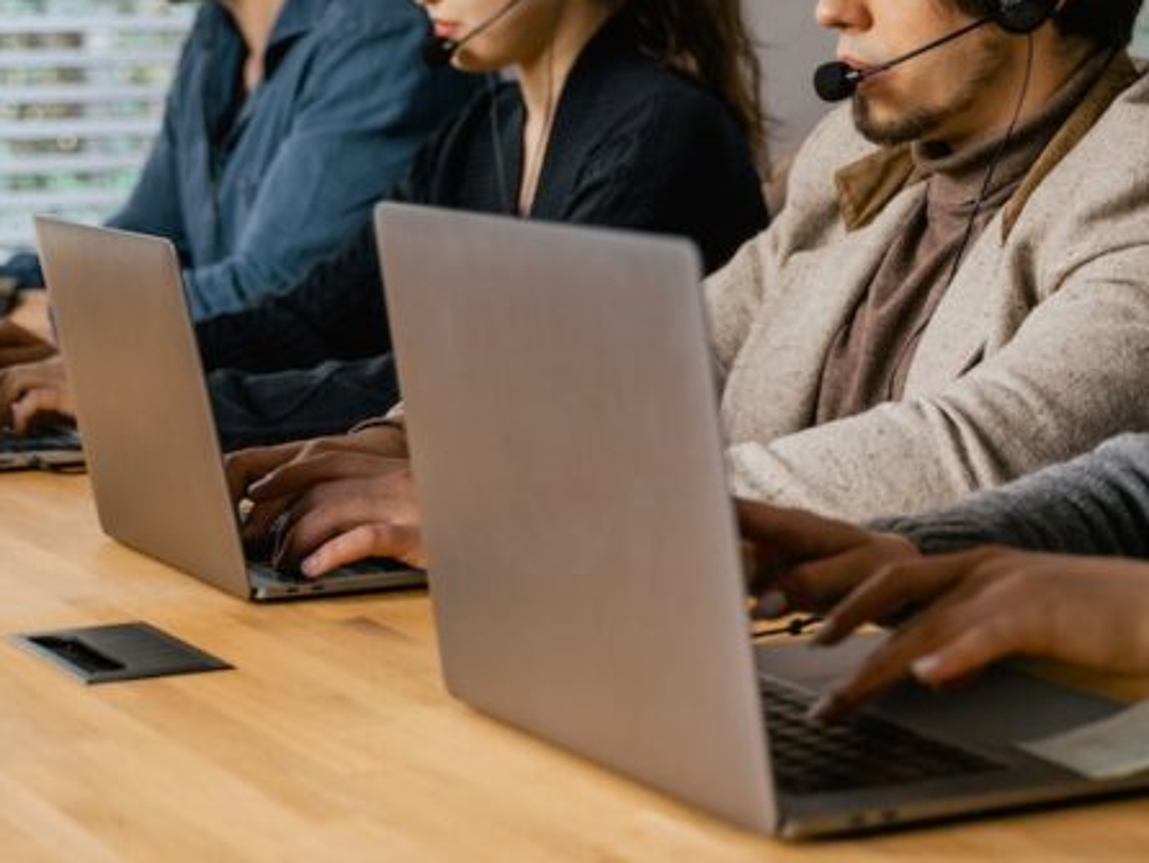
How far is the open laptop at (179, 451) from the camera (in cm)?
166.4
